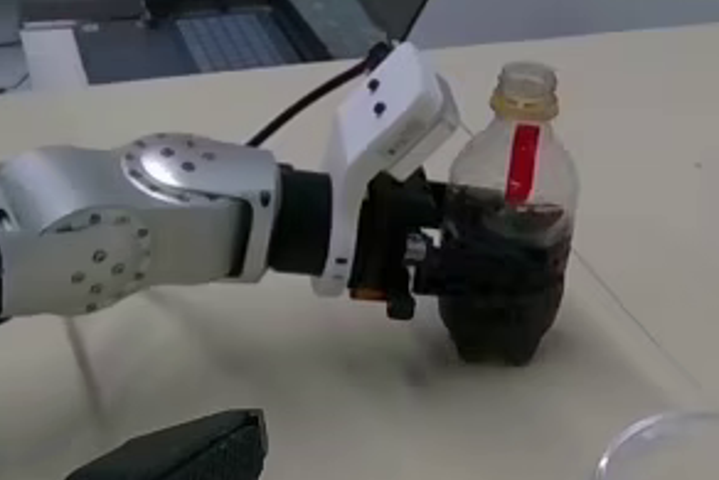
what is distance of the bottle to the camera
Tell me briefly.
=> The bottle lies at roughly 17.0 in from the camera.
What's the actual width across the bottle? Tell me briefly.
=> From the image, the width of the bottle is estimated at 2.3 in.
